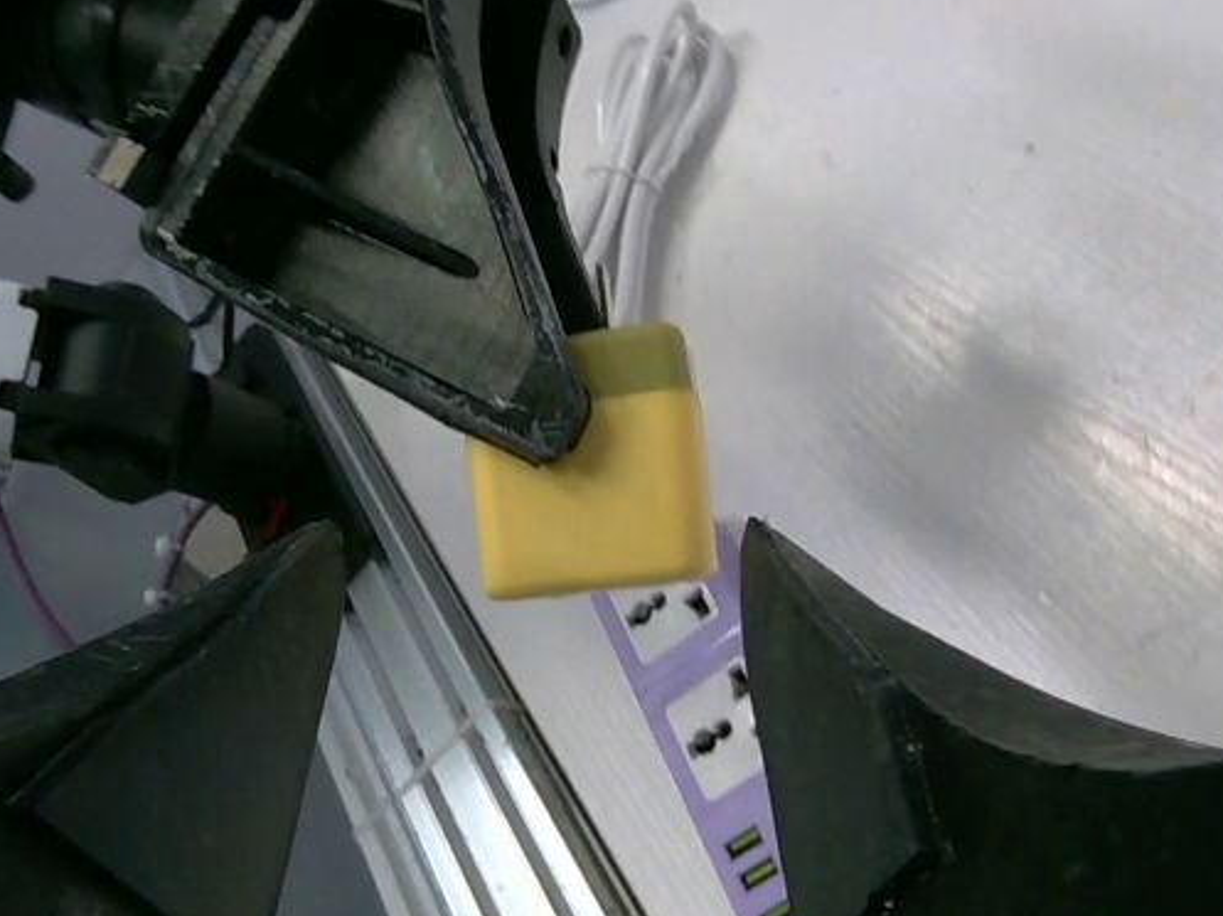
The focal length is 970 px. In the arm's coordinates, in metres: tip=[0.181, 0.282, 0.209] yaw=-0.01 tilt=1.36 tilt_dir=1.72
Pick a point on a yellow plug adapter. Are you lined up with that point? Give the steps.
Yellow plug adapter: at (613, 518)
Going straight down, the gripper lands at: (595, 570)
Offset right in the image: about 0.004 m
Offset up in the image: about 0.009 m
Image right, in the arm's axes = (cos(yaw), sin(yaw)) = (cos(-0.01), sin(-0.01)) = (1.000, -0.010)
Image up, in the arm's axes = (-sin(yaw), cos(yaw)) = (0.010, 1.000)
Move = offset right * image right + offset up * image up = 0.004 * (1.000, -0.010) + 0.009 * (0.010, 1.000) = (0.004, 0.009) m
Goal = tip + move = (0.181, 0.282) + (0.004, 0.009) = (0.185, 0.291) m
Length of the move = sqrt(0.004^2 + 0.009^2) = 0.010 m
Lined up (within 0.02 m)? 0.010 < 0.02, so yes
